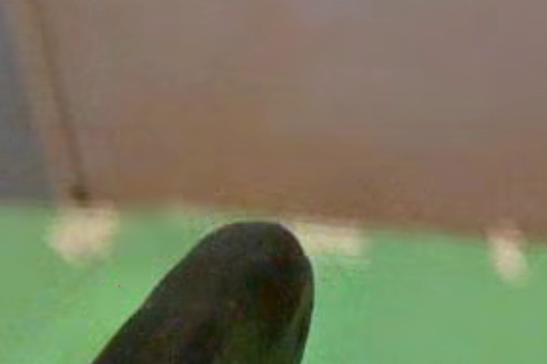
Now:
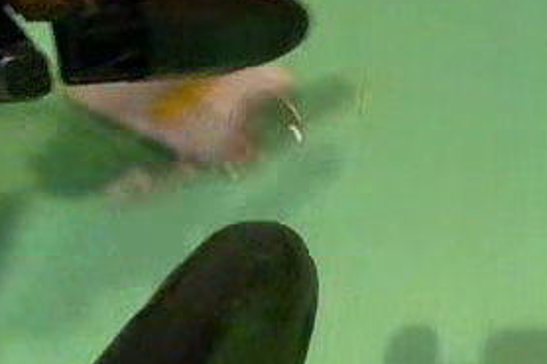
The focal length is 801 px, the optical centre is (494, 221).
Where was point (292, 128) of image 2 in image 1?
out of view
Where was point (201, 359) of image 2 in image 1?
on the gripper
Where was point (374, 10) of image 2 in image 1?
out of view
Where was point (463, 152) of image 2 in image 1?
out of view
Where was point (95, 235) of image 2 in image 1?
out of view
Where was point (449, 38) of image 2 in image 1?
out of view
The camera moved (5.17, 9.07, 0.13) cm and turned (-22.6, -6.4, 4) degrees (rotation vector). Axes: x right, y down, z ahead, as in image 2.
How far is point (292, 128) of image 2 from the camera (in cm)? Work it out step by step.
Match in image 1: out of view, so can't triangulate
Depth by eye ≈ 29.9 cm
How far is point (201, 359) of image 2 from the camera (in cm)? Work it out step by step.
Match in image 1: it moves with the camera, so can't triangulate
Depth by eye ≈ 7.0 cm
